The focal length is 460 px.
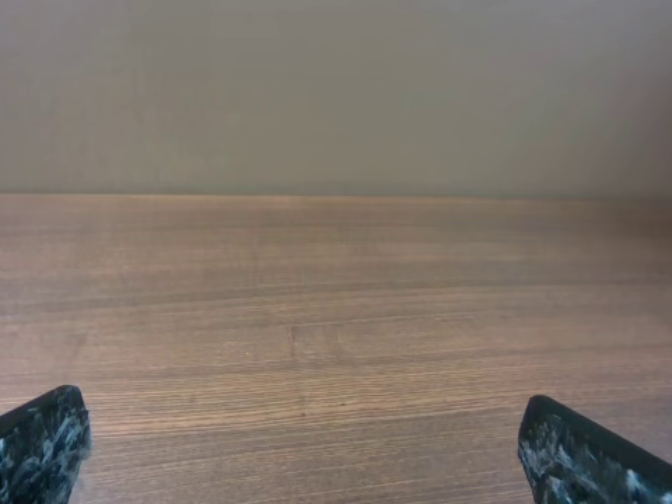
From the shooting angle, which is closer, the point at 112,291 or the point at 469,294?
the point at 112,291

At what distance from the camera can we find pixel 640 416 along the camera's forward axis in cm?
34.6

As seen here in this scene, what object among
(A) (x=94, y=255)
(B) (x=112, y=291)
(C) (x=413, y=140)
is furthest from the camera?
(C) (x=413, y=140)

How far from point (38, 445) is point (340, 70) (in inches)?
22.24

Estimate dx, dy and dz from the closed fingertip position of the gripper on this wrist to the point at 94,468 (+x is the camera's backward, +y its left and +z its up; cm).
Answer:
(-15.7, 13.3, -9.1)

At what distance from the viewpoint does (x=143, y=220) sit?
0.52 metres

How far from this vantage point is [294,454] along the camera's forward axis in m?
0.28

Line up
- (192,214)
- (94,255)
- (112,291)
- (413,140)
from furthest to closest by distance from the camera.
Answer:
(413,140), (192,214), (94,255), (112,291)

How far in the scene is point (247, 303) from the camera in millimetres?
405

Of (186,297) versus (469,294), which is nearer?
(186,297)

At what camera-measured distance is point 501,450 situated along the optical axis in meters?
0.30

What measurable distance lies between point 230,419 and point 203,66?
1.366 feet

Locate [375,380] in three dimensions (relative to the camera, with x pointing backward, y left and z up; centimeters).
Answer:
(-34.2, -2.9, -9.6)

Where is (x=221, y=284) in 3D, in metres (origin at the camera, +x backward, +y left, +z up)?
(-0.424, 0.108, -0.031)

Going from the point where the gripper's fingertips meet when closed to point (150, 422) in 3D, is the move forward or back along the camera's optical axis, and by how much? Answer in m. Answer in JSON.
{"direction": "forward", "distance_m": 0.189}

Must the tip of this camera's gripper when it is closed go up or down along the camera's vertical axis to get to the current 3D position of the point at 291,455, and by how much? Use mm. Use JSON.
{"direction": "down", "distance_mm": 91}

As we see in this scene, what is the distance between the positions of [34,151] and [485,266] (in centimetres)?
55.3

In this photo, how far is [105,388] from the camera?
0.992 feet

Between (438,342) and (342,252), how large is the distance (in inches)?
6.25

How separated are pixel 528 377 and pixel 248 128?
429 mm

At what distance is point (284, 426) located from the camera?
296mm

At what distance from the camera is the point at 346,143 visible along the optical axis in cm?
62.6

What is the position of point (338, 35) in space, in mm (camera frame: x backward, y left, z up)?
(-550, -2, 262)

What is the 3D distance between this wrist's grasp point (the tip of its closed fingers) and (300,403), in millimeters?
231

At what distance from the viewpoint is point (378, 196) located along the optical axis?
2.150ft

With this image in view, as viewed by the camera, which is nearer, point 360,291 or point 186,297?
point 186,297

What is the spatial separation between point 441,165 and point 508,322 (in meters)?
0.32
